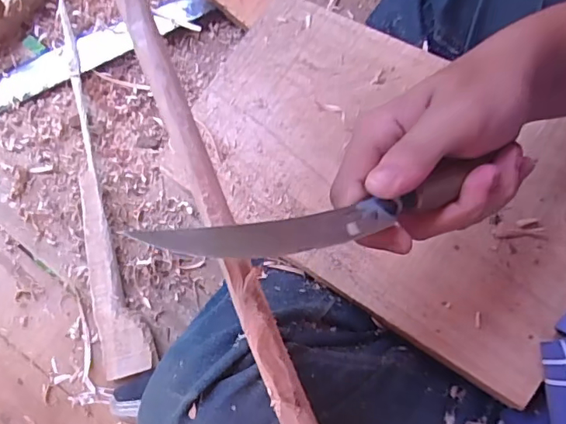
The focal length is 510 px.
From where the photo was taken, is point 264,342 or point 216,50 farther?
point 216,50

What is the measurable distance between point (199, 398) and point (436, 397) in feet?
0.562

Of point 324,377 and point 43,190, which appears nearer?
point 324,377

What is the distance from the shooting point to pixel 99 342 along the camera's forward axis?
1.669ft

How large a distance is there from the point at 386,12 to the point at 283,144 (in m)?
0.152

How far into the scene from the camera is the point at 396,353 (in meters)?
0.384

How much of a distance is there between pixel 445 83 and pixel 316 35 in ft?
0.737

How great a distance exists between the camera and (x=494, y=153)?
0.251 m

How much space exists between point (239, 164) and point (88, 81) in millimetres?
271

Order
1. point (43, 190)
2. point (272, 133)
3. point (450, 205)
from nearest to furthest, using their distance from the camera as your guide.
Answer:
point (450, 205)
point (272, 133)
point (43, 190)

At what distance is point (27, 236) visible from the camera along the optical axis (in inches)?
20.81

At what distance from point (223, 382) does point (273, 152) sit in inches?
7.34

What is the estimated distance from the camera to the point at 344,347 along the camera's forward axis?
374mm

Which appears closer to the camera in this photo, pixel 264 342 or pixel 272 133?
pixel 264 342

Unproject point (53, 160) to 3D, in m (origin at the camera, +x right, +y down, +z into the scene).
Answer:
(-0.264, -0.059, 0.555)

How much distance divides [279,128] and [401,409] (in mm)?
231

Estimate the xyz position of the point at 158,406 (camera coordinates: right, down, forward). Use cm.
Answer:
(-8.3, 12.9, 32.3)

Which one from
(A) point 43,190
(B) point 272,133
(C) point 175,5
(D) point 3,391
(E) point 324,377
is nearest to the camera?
(E) point 324,377

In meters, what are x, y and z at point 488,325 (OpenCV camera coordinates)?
(0.137, 0.078, 0.360)

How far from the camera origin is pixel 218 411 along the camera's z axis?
0.317m

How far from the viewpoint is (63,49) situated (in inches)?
22.55

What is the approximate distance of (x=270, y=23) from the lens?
0.455 metres

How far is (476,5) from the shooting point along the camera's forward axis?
426 mm
